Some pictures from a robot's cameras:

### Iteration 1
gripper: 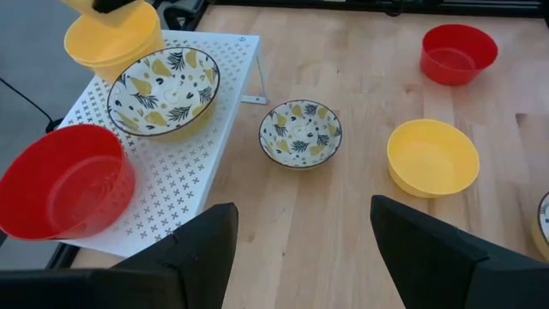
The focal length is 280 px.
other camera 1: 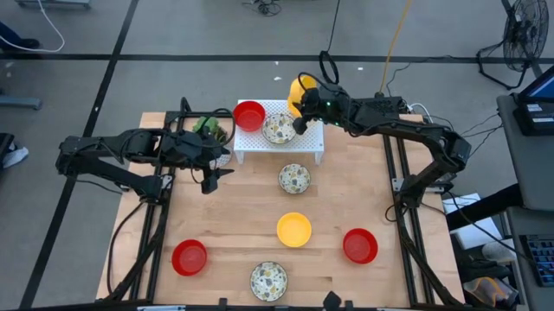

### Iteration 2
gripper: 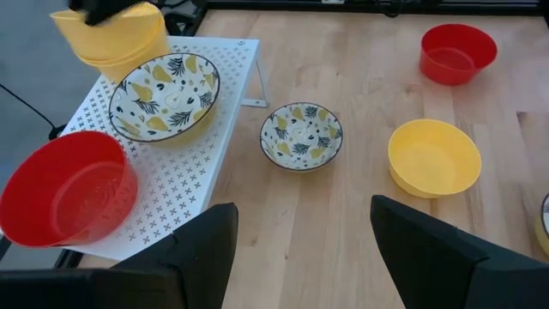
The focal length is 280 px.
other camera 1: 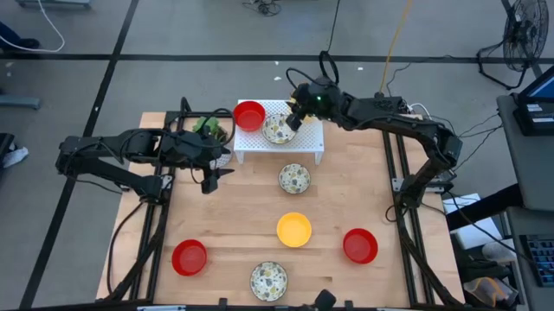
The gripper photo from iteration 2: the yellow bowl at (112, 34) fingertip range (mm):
321
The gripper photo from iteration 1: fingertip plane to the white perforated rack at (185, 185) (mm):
163
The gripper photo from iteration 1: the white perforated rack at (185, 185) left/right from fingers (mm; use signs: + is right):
-105
